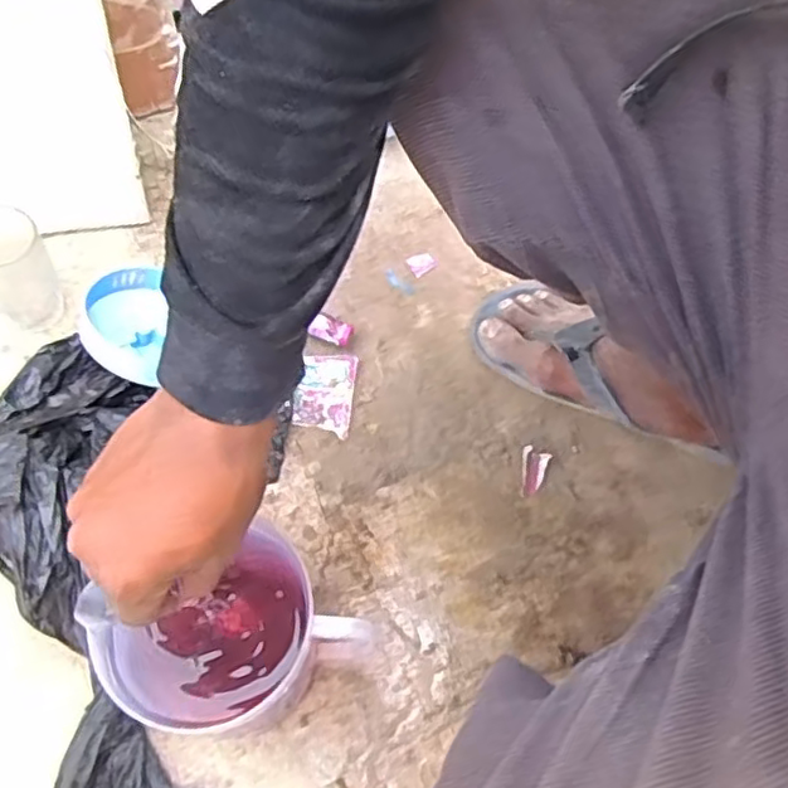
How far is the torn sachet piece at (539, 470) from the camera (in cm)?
61.7
